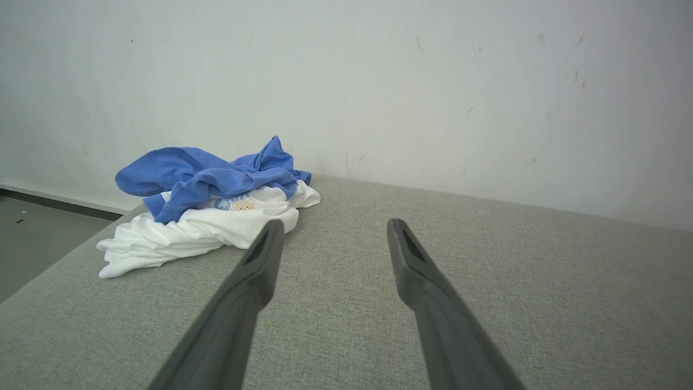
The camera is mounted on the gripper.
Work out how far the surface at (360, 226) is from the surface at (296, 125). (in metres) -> 0.364 m or so.
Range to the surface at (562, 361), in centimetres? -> It's about 20.8 cm away.
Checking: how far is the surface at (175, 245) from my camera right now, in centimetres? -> I'd say 27.6 cm.
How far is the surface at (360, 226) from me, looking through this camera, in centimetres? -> The camera is 35.0 cm from the surface at (360, 226).
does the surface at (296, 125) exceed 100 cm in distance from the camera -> Nope
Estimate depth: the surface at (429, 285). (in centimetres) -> The depth is 7.3 cm.
